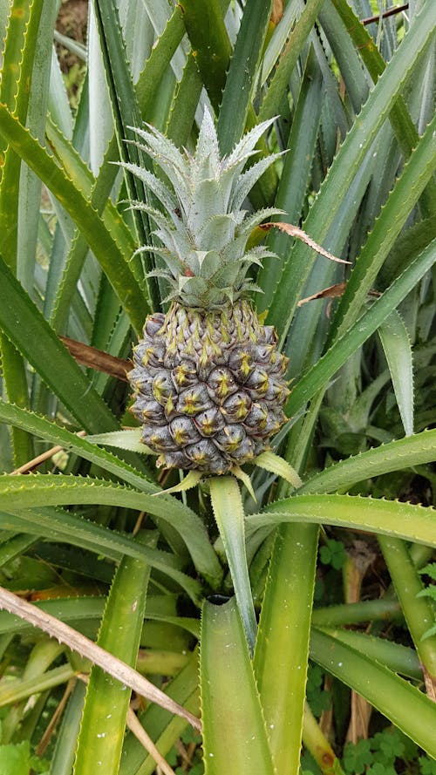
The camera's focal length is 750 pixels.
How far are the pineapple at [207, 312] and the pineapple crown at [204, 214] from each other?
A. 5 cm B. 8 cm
B. 8 cm
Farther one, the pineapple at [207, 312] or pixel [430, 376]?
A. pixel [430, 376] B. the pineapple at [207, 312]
A. pixel [430, 376]
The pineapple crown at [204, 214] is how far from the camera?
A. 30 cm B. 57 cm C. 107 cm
B. 57 cm
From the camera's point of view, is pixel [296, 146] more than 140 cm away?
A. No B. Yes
A. No
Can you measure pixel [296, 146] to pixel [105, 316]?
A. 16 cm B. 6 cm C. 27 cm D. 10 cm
C. 27 cm
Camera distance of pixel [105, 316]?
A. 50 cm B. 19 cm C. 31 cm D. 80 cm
D. 80 cm
